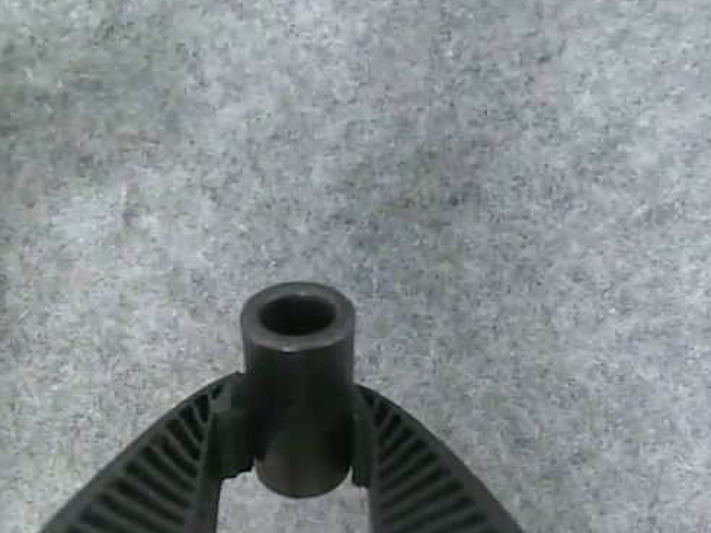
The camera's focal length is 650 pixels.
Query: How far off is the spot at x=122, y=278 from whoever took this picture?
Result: It's roughly 22.1 centimetres from the lens.
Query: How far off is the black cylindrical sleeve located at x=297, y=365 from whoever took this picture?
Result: It's roughly 10.9 centimetres from the lens.
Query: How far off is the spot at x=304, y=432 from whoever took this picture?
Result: It's roughly 11.6 centimetres from the lens.
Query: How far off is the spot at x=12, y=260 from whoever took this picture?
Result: It's roughly 22.5 centimetres from the lens.
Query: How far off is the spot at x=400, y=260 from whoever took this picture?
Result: It's roughly 21.6 centimetres from the lens.
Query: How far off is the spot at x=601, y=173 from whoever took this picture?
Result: It's roughly 21.7 centimetres from the lens.
